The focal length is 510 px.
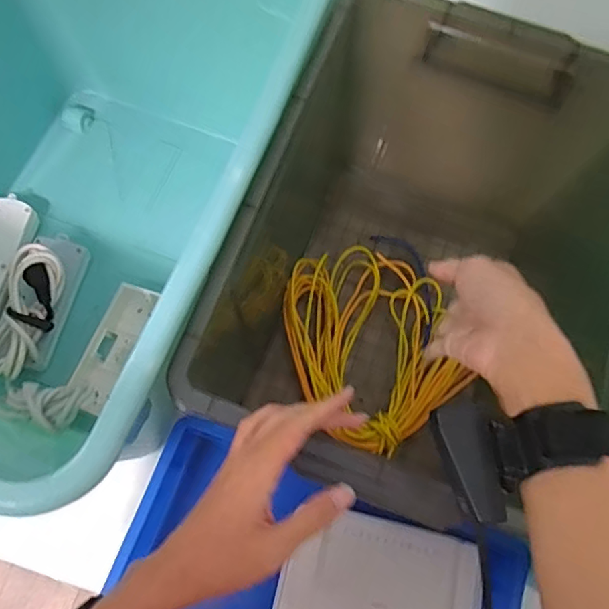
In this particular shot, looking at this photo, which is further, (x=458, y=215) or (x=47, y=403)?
(x=458, y=215)

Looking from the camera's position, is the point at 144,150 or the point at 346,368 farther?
the point at 144,150

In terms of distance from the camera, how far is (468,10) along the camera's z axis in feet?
1.779

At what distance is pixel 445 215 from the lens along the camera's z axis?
2.628 ft

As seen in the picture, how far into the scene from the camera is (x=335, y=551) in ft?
1.973

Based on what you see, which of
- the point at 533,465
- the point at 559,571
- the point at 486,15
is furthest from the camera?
the point at 486,15

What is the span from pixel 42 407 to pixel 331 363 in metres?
0.359

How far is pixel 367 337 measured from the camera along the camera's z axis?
74.1 cm

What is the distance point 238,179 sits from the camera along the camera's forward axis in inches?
16.70

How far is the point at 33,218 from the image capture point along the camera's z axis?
0.727 metres

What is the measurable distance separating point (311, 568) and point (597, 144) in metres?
0.615

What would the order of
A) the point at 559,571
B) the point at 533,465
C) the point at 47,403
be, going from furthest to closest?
the point at 47,403 → the point at 533,465 → the point at 559,571

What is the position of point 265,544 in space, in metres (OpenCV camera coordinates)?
(-0.024, 0.150, 0.318)

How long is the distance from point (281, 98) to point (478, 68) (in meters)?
0.279

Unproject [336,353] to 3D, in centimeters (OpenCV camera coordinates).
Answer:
(4.4, 6.7, 69.5)

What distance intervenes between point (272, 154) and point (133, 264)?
382 millimetres

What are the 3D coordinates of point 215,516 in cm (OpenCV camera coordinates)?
(-5.7, 13.5, 32.4)

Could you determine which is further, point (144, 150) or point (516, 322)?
point (144, 150)

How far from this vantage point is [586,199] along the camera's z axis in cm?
66.4

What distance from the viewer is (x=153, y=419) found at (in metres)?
0.617

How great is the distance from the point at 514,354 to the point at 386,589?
1.338 ft

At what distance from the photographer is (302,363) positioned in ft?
2.136

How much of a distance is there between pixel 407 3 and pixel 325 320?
38.8 cm
